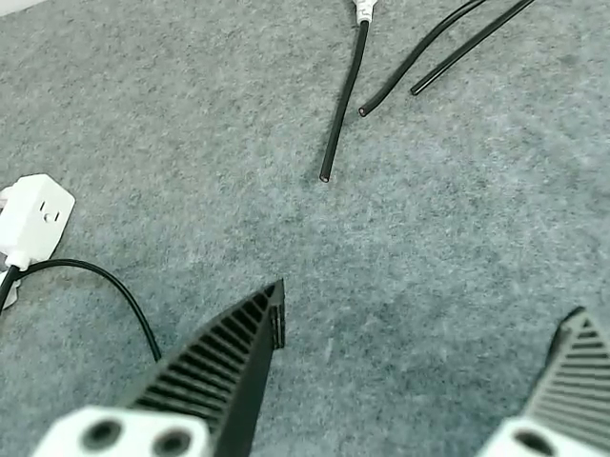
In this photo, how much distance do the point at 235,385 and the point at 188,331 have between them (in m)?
0.136

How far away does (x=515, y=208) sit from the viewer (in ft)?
0.664

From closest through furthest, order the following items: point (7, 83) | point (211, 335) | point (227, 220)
point (211, 335), point (227, 220), point (7, 83)

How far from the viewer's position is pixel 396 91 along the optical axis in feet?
0.819

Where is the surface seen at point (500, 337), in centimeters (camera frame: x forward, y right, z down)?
(18.1, 8.2, 4.5)

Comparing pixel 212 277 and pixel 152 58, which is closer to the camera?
pixel 212 277

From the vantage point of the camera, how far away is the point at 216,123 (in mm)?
274

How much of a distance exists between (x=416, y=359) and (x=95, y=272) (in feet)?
0.594

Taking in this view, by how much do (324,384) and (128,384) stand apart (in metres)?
0.099

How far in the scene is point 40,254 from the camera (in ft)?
0.812

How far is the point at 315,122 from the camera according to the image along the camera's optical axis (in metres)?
0.255

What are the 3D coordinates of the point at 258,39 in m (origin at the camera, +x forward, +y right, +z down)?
(0.298, -0.032, -0.131)

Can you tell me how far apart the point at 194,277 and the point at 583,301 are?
0.181 metres

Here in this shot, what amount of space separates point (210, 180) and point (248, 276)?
2.70 inches

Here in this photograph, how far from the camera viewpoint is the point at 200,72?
298 millimetres

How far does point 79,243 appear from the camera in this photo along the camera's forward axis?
10.22 inches

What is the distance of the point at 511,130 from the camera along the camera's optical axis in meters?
0.220

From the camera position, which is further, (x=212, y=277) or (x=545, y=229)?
(x=212, y=277)

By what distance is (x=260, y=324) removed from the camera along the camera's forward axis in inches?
4.36

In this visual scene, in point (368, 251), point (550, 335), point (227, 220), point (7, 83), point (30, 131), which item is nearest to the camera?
point (550, 335)

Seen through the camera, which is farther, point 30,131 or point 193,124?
point 30,131

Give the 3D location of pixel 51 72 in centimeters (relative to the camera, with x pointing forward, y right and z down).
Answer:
(34.1, -20.0, -12.4)

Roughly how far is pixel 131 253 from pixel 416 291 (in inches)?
6.28
